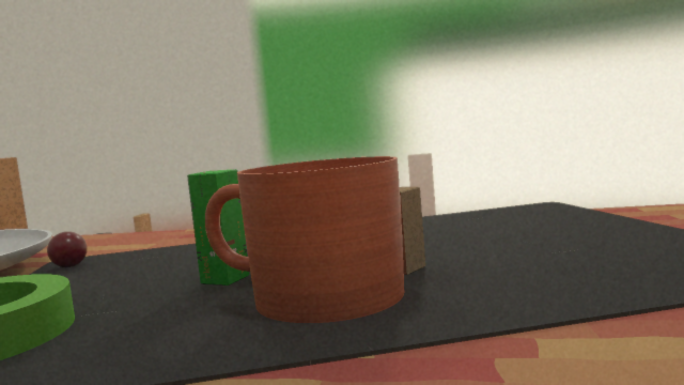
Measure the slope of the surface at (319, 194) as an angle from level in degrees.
89
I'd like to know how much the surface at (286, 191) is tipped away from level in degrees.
90
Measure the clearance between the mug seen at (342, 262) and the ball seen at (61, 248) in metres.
0.191
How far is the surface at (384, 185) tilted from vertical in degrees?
1
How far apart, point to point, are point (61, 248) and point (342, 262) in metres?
0.317
